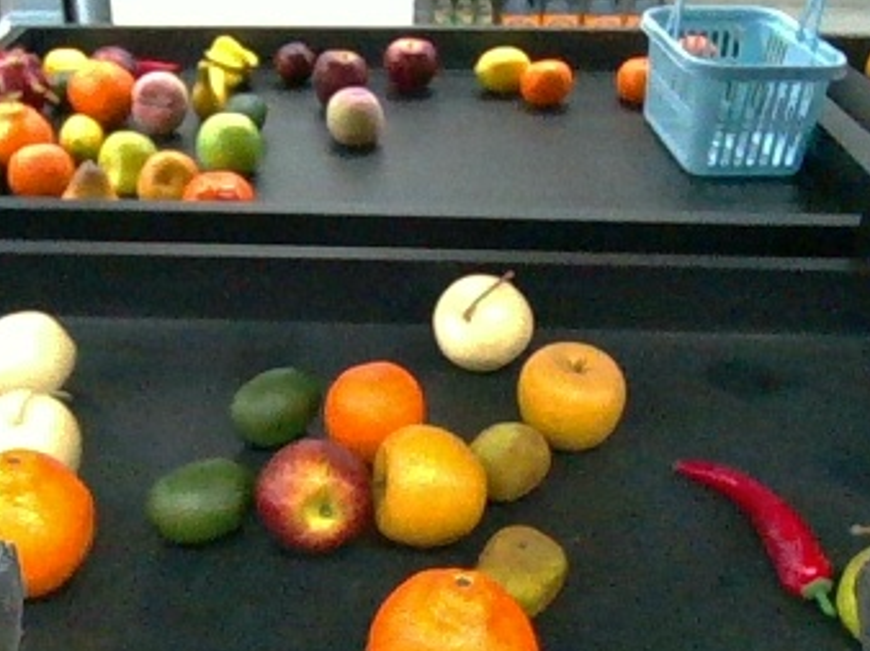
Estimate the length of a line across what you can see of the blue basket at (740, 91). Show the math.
True size ≈ 25.8 cm
Opposite edges: (649, 68), (845, 68)
Apparent size = 845 − 649 = 196 px
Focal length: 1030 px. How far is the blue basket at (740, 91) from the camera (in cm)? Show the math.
Depth = focal length × true size / apparent size = 1030 × 25.8 / 196 = 135.6 cm
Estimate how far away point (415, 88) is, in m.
1.652
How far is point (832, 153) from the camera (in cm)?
130.7
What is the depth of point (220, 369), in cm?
92.6
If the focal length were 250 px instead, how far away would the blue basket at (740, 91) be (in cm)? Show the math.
Depth = focal length × true size / apparent size = 250 × 25.8 / 196 = 32.9 cm
